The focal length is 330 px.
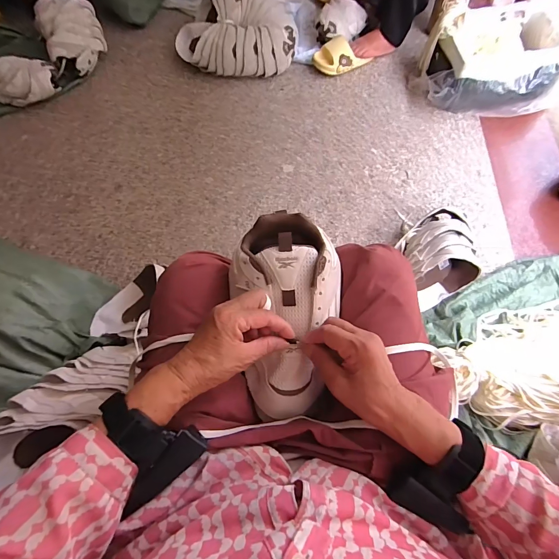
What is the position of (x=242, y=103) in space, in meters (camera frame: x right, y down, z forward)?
(-0.128, -0.620, 1.205)

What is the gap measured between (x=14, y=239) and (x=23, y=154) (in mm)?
336

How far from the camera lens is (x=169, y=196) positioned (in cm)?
105.1

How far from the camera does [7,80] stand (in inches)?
47.14

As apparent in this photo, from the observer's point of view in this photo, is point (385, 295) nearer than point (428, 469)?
No

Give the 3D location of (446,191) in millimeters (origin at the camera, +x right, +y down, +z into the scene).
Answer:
(508, -268, 1008)

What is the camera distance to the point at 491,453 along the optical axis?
294 millimetres

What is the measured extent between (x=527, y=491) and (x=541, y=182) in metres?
1.050

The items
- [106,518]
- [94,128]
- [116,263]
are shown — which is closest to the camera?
[106,518]

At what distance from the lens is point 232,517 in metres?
0.271

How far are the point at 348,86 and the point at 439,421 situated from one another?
4.024 feet

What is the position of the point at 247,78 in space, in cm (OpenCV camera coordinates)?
(-11.5, -73.5, 125.3)

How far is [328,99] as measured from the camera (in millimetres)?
1188

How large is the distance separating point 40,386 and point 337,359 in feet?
1.991

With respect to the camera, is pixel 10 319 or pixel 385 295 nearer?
pixel 385 295

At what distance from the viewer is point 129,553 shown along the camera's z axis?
0.299 meters

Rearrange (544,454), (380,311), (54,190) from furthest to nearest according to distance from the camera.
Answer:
(54,190), (544,454), (380,311)

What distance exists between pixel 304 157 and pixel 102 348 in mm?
796

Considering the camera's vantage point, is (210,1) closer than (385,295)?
No

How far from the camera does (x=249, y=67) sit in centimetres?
119.8

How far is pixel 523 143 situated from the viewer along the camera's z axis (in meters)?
1.096

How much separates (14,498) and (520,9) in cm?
170.3

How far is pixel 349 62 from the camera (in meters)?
1.214
